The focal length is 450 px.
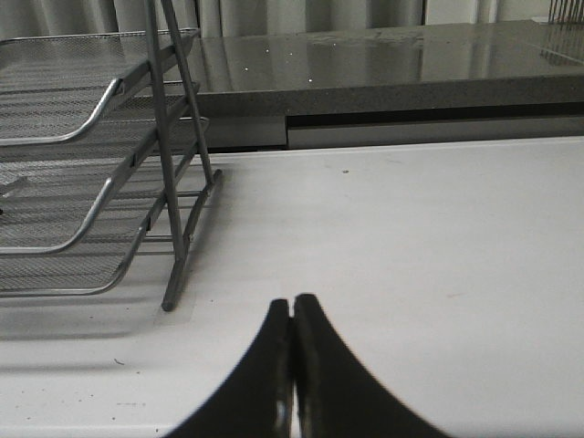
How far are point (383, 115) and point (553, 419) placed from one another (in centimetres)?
49.2

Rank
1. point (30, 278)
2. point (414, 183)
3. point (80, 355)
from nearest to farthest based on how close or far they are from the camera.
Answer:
point (80, 355), point (30, 278), point (414, 183)

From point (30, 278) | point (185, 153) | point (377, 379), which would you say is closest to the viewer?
point (377, 379)

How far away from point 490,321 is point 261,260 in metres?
0.211

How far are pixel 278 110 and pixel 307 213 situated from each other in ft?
0.736

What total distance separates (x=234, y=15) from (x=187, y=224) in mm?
899

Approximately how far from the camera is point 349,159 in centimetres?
65.4

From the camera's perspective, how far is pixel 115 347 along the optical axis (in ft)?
1.170

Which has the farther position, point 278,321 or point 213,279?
point 213,279

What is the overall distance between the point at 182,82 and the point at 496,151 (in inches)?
17.59

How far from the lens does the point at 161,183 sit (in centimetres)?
55.1

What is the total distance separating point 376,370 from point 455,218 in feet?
0.779

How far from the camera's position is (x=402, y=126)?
26.94 inches

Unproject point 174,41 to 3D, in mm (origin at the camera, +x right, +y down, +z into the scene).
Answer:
(-111, -162, 440)

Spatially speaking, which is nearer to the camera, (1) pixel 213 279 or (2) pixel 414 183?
(1) pixel 213 279

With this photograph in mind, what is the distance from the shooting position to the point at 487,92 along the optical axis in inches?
26.14

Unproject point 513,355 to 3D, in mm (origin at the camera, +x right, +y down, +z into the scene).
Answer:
(162, 106, 327)

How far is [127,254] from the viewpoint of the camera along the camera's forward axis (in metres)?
0.359

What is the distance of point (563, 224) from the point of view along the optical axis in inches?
18.77

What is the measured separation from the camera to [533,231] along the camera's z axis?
467 millimetres

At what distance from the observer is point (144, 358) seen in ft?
1.131

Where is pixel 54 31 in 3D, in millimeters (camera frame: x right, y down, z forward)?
(-643, -485, 1241)

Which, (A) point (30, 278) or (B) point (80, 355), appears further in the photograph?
(A) point (30, 278)
